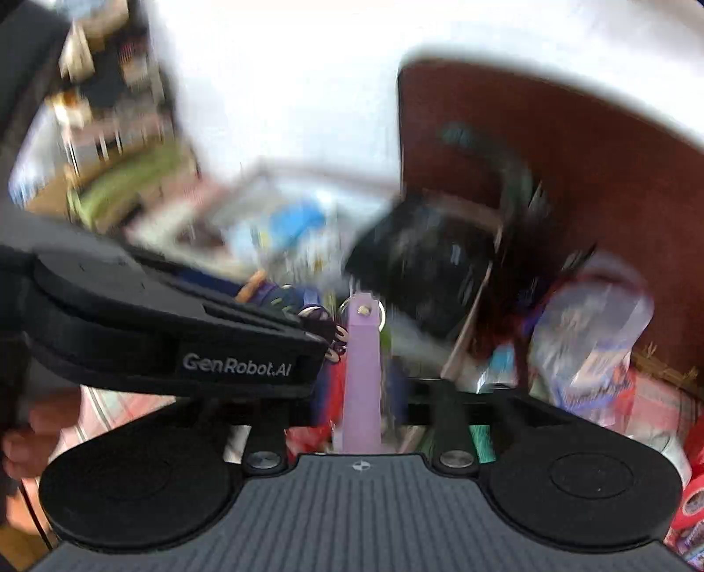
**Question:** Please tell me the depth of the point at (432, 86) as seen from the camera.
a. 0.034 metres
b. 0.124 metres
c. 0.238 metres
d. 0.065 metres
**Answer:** c

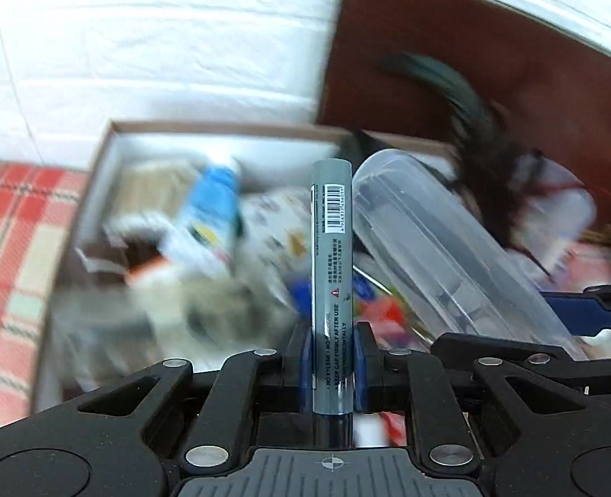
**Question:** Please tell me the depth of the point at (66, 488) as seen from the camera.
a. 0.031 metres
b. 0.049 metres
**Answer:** b

